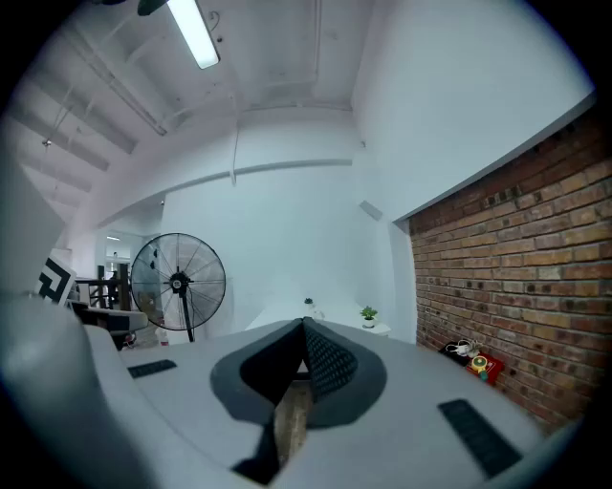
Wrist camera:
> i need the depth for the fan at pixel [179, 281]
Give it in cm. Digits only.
87.7
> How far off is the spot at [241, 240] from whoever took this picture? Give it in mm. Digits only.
1225
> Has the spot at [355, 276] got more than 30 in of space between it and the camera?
Yes.
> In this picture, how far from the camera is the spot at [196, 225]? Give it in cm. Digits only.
124.2
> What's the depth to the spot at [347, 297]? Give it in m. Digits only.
1.167
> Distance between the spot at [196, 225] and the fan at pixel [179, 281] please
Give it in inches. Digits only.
24.3
